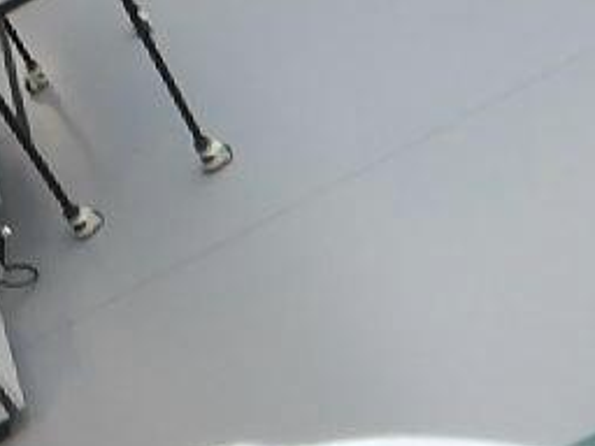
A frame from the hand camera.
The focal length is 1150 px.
Query: Which one's further back, the spot at pixel (5, 433) or the spot at pixel (528, 279)? Answer in a sentence.
Result: Of the spot at pixel (5, 433) and the spot at pixel (528, 279), the camera is farther from the spot at pixel (5, 433).
Query: Tell me how much more distant the spot at pixel (312, 147) is than the spot at pixel (584, 377). In meters, please. Answer in a sentence.
Result: The additional distance from the camera to the spot at pixel (312, 147), beyond the spot at pixel (584, 377), is 0.81 metres.
Query: The spot at pixel (122, 293) is how far from the camera? In meters, please. Answer in a sentence.
Result: The photo places the spot at pixel (122, 293) at a depth of 2.46 metres.
Query: please estimate depth for the spot at pixel (586, 45)
In meters, please. Answer in a sentence.
Result: Judging by eye, the spot at pixel (586, 45) is 2.43 metres from the camera.
